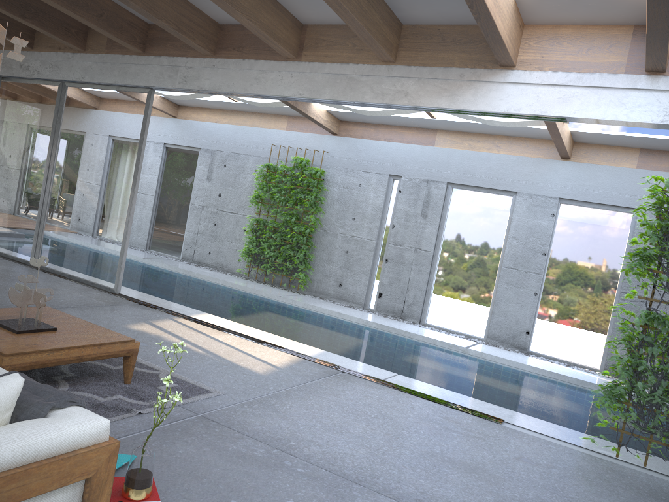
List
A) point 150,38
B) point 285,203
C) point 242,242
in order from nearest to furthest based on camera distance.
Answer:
point 150,38
point 285,203
point 242,242

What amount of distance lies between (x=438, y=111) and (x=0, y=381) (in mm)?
4535

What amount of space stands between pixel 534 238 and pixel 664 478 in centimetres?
502

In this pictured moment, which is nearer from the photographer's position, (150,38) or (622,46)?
(622,46)

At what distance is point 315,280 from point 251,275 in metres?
1.49

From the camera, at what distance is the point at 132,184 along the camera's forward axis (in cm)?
762

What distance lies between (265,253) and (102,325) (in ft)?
17.8

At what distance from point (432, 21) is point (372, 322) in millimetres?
5093

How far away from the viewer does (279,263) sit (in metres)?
11.4

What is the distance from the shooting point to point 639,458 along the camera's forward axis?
4920 millimetres

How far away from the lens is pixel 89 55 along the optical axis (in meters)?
7.92

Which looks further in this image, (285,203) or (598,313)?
(285,203)

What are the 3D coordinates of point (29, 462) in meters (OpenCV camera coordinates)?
(-1.11, 0.77, 2.11)

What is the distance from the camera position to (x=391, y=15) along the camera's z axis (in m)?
5.46

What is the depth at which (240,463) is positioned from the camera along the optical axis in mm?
3383

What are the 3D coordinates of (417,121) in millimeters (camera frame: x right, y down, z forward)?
(1416, -2204, 9846)

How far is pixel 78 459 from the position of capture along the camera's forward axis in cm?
226

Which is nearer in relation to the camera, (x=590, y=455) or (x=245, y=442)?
(x=245, y=442)

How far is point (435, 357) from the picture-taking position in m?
7.80

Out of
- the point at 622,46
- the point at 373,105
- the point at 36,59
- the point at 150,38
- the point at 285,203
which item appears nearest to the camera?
the point at 622,46

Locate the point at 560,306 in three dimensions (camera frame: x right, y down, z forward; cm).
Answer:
(349, 85, 897)

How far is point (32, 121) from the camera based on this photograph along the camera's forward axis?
873 centimetres

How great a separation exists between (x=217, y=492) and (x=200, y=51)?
532 cm
